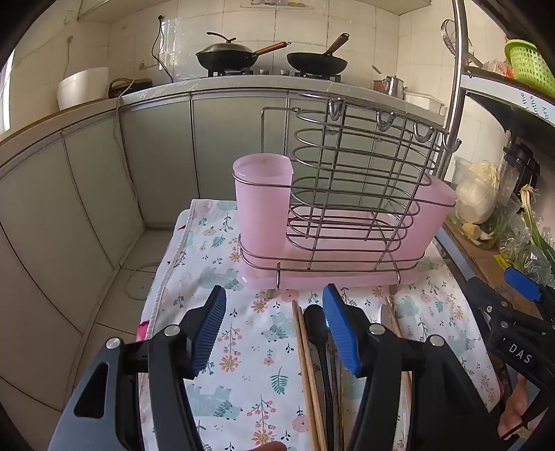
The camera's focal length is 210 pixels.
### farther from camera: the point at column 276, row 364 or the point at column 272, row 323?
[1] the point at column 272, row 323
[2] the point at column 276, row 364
1

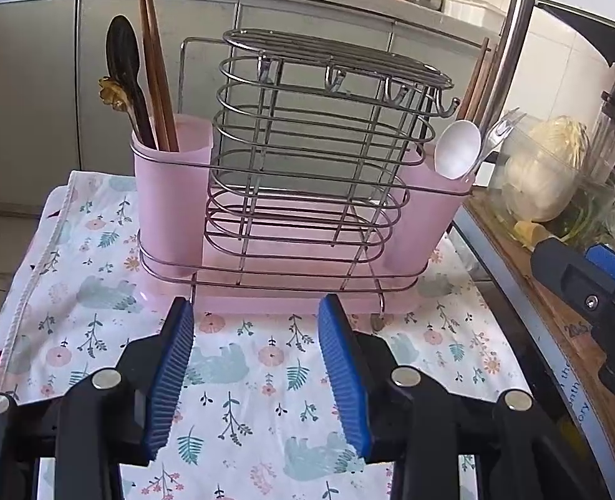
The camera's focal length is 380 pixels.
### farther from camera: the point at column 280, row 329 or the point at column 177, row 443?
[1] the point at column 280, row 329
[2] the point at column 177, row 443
1

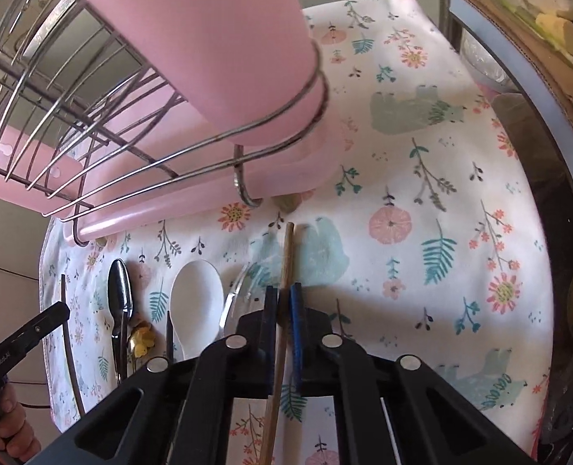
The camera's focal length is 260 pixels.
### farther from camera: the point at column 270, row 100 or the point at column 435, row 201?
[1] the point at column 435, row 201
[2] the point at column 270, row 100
1

